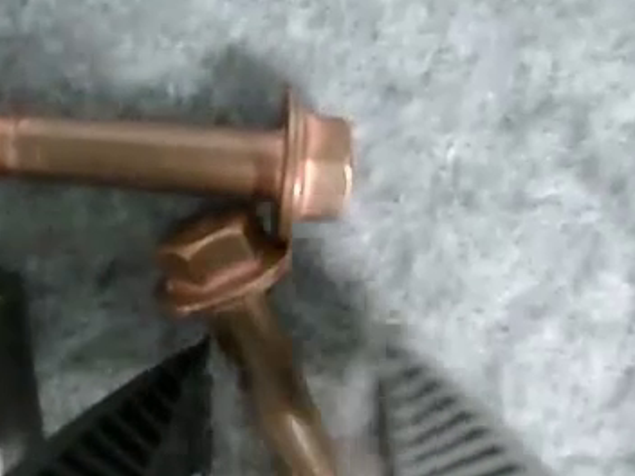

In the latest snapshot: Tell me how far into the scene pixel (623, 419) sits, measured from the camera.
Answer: approximately 0.141m
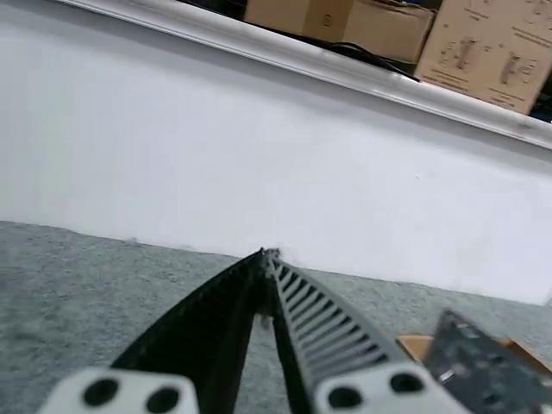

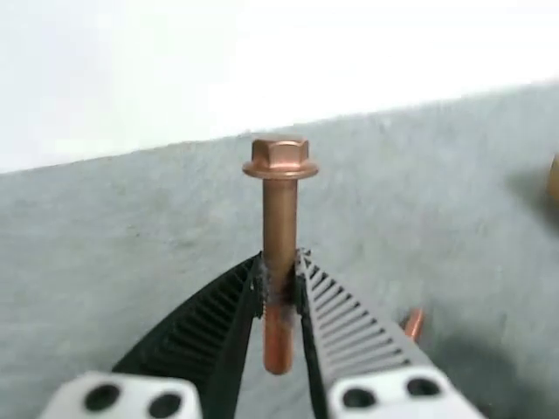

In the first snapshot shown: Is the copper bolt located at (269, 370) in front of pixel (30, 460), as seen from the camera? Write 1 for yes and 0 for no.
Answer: 0
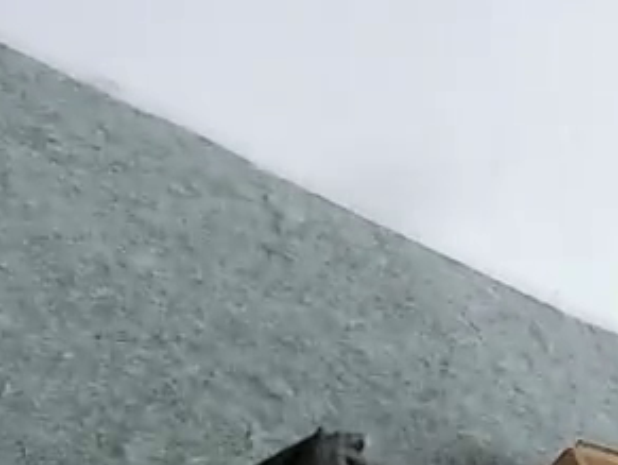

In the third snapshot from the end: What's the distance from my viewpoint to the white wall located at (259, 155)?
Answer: approximately 0.454m
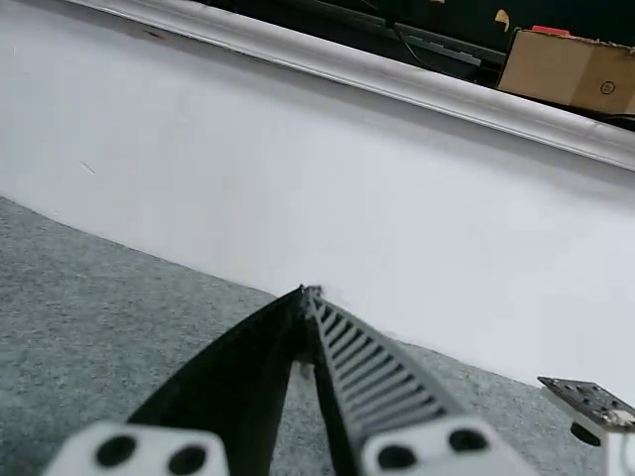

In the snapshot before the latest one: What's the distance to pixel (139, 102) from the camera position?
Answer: approximately 0.455m
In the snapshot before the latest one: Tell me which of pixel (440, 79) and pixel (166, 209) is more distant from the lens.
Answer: pixel (440, 79)
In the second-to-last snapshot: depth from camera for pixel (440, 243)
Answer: approximately 0.514m
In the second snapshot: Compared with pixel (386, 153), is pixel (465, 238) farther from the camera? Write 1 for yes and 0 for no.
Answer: 1
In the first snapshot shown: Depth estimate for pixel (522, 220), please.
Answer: approximately 0.130m
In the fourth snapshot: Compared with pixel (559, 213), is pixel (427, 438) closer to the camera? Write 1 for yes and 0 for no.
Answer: 1
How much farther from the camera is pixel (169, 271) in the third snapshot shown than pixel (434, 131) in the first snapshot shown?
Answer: 0.192m
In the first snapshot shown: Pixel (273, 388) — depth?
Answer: approximately 0.121m
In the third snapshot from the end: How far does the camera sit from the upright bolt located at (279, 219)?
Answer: approximately 0.110m
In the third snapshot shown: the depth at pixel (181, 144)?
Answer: approximately 0.464m
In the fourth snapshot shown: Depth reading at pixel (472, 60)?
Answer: approximately 0.458m
